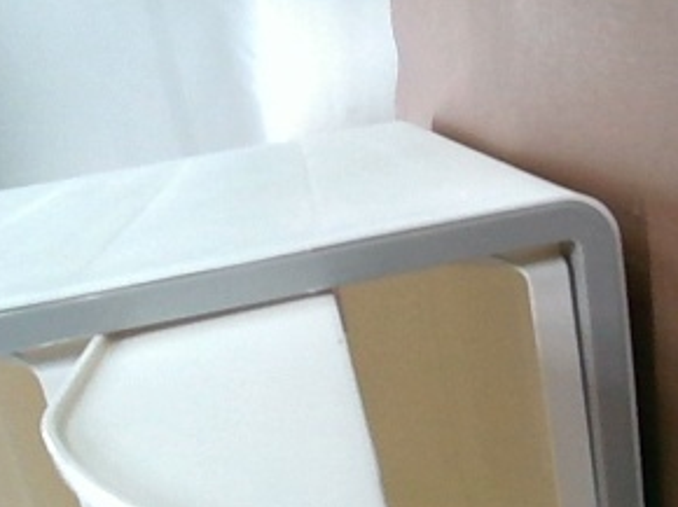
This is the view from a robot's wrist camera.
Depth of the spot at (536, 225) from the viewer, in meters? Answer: Around 0.24 m
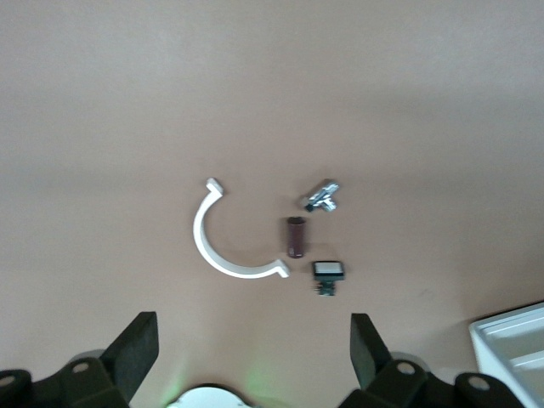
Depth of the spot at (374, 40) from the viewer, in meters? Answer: Around 0.43 m
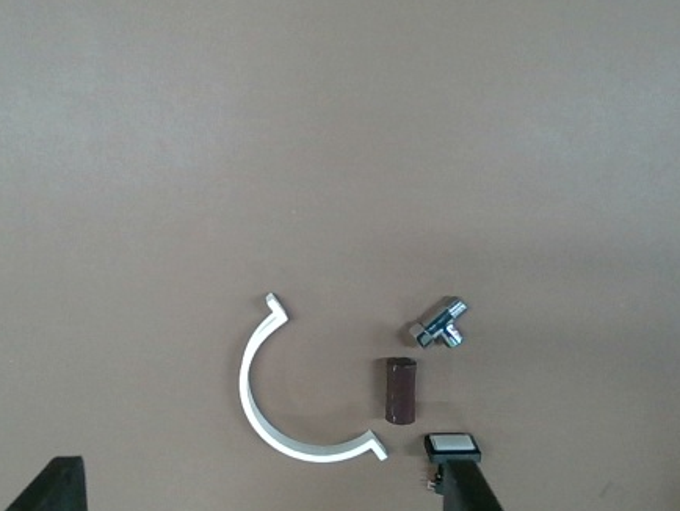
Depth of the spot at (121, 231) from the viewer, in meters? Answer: Around 0.57 m
